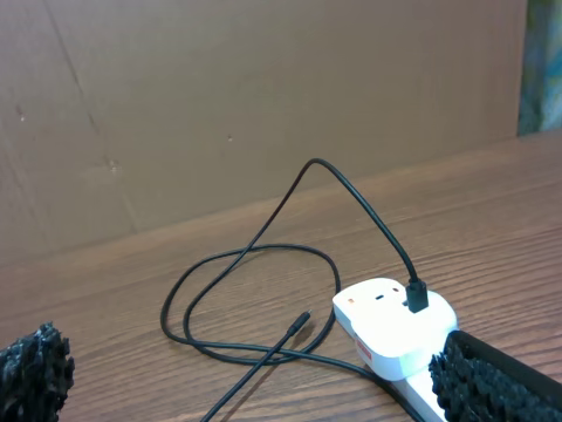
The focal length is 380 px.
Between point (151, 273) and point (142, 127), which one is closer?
point (151, 273)

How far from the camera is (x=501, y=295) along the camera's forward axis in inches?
13.68

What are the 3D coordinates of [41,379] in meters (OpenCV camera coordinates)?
(-0.052, 0.036, 0.079)

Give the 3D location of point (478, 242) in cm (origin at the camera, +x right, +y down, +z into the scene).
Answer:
(21.4, 3.4, 42.4)

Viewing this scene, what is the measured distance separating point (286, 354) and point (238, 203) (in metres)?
0.35

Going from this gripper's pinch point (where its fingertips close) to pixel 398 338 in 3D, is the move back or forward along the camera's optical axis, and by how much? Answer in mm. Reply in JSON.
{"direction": "forward", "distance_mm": 164}

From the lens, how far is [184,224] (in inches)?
24.63

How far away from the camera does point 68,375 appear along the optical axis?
0.09m

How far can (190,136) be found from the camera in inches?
23.17

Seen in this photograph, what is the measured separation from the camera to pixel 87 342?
0.40 m

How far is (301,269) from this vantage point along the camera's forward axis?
17.55 inches

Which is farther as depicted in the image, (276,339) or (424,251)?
(424,251)

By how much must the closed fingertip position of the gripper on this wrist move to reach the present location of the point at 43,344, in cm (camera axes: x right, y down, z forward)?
(-4.6, -0.5, -1.5)

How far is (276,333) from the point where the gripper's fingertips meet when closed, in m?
0.28

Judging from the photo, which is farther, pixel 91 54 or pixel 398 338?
pixel 91 54

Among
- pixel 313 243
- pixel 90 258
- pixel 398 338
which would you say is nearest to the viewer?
pixel 398 338

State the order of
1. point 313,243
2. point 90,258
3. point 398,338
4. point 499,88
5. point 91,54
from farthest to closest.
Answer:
point 499,88
point 90,258
point 91,54
point 313,243
point 398,338

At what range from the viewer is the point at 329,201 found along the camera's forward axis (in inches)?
23.28

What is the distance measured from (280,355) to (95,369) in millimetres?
185

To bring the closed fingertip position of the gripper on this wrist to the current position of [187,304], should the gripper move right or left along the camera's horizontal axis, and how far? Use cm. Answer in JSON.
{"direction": "left", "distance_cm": 10.0}

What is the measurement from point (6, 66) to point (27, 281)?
0.32m

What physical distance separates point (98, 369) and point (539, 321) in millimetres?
393

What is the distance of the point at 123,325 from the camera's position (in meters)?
0.41

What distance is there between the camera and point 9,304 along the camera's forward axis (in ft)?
1.65

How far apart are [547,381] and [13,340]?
1.720 ft

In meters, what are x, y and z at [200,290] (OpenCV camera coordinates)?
(-0.095, 0.094, 0.445)

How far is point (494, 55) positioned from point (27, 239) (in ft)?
2.67
